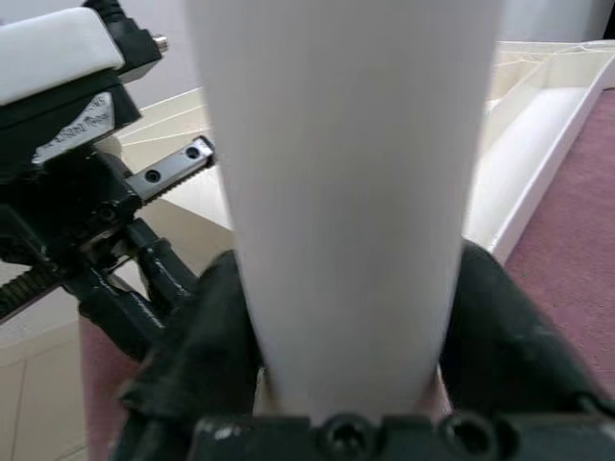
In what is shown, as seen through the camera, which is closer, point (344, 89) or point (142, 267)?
point (344, 89)

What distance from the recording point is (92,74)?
0.094 metres

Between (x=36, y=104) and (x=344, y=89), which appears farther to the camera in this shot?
(x=36, y=104)

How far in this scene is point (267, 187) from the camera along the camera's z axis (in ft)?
0.198

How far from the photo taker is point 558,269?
17.7 centimetres

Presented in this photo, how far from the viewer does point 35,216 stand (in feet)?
0.376

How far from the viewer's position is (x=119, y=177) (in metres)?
0.129

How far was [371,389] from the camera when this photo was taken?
2.53 inches

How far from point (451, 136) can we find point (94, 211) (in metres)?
0.112

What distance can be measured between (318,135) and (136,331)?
101 mm

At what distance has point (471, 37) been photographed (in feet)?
0.167

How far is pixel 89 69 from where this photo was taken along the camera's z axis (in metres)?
0.092

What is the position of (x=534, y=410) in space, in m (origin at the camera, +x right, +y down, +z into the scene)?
(0.037, 0.030, 0.063)

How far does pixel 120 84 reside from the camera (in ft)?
0.326

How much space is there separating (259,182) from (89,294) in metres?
0.096

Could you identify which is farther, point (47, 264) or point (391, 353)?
point (47, 264)

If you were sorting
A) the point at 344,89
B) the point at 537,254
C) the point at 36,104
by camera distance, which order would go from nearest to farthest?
1. the point at 344,89
2. the point at 36,104
3. the point at 537,254

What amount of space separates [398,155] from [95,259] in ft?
0.389

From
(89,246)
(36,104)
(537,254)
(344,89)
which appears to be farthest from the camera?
(537,254)

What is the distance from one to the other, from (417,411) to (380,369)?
0.64 inches

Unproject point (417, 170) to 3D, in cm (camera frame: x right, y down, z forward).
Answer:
(1.6, -0.8, 5.7)

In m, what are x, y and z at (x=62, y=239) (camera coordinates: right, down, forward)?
(-0.076, 0.005, 0.119)

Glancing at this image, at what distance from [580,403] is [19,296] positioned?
0.147 m
